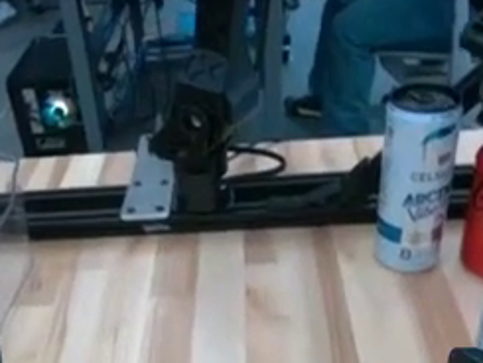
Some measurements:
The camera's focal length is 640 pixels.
The estimated length of the silver can located at (424,105) is 6.3 inches.
The silver can located at (424,105) is approximately 2.2 inches in width.
Looking through the camera, the silver can located at (424,105) is about 19.6 inches away.
